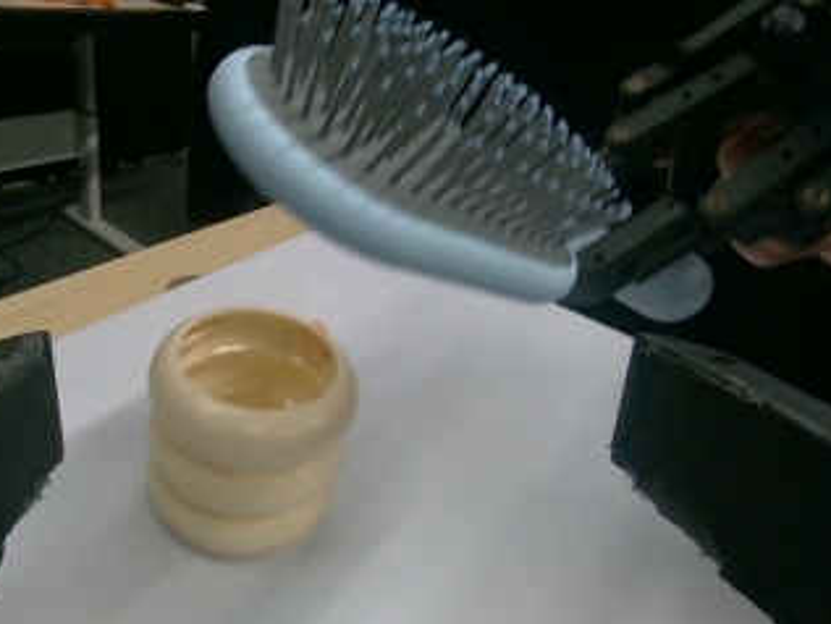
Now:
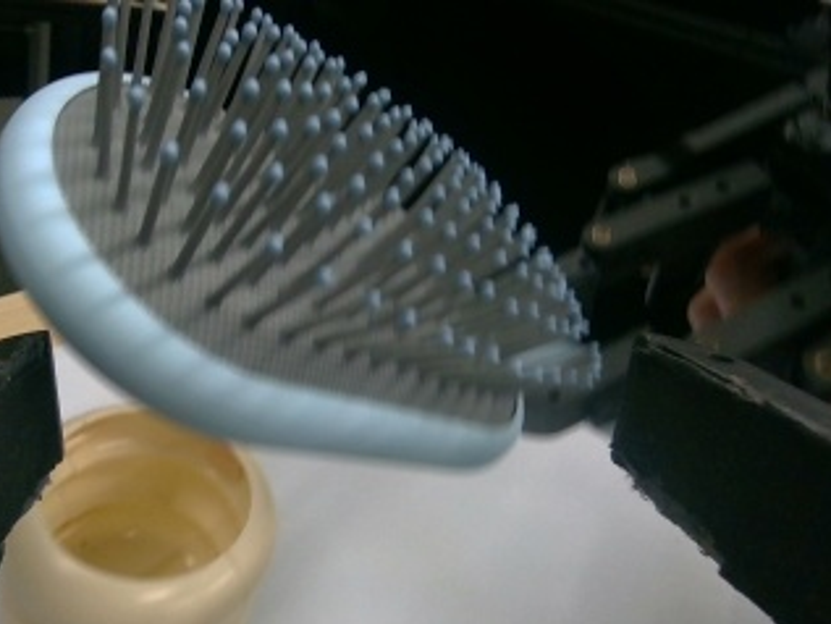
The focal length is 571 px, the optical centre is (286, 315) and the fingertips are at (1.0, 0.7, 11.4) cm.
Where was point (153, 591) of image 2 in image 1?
[262, 420]
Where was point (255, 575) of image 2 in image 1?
[341, 421]
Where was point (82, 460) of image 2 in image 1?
[200, 353]
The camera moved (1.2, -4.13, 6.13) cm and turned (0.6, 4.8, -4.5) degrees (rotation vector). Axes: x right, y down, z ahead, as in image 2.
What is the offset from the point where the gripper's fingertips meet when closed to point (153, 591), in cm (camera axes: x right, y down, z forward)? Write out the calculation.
In image 1: (262, 420)
Lens distortion: small
Without the rotation = (262, 420) rotated by (-0.6, -4.8, 4.5) degrees = (205, 423)
Shift in y = 423 - 591 = -168 px
Pixels from centre = 423 - 315 = 108 px
Depth = (focal length * move down - pixels from centre * move ahead) / shift = (571 * (-4.13) - 108 * 6.13) / (-168) = (-2358.23 - 662.04) / (-168) = -3020.27 / (-168) = 18.0 cm
Right of the camera = (x - centre x) * depth / focal length = (153 - 286) * 18.0 / 571 = -4.2 cm
Down from the camera = (y - centre y) * depth / focal length = (591 - 315) * 18.0 / 571 = 8.7 cm
Offset = (right, down, depth) - fingertips = (-4.2, 8.7, 18.0) - (1.0, 0.7, 11.4) = (-5.2, 8.0, 6.6) cm
Between the fingers? no
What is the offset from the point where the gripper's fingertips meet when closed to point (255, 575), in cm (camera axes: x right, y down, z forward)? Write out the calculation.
In image 1: (341, 421)
Lens distortion: small
Without the rotation = (341, 421) rotated by (-0.6, -4.8, 4.5) degrees = (284, 429)
Shift in y = 429 - 575 = -146 px
Pixels from centre = 429 - 315 = 114 px
Depth = (focal length * move down - pixels from centre * move ahead) / shift = (571 * (-4.13) - 114 * 6.13) / (-146) = (-2358.23 - 698.82) / (-146) = -3057.05 / (-146) = 20.9 cm
Right of the camera = (x - centre x) * depth / focal length = (255 - 286) * 20.9 / 571 = -1.1 cm
Down from the camera = (y - centre y) * depth / focal length = (575 - 315) * 20.9 / 571 = 9.5 cm
Offset = (right, down, depth) - fingertips = (-1.1, 9.5, 20.9) - (1.0, 0.7, 11.4) = (-2.1, 8.8, 9.5) cm
Between the fingers? no
